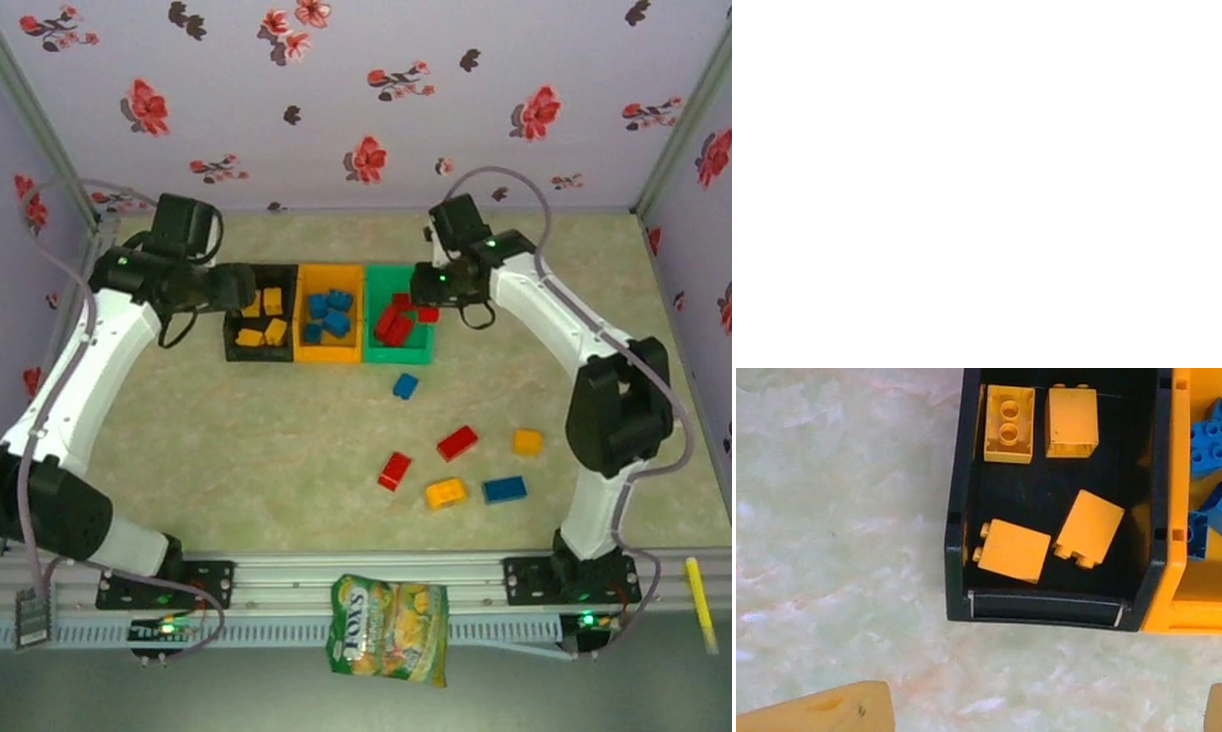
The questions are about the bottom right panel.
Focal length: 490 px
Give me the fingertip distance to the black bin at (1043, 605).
19.7 centimeters.

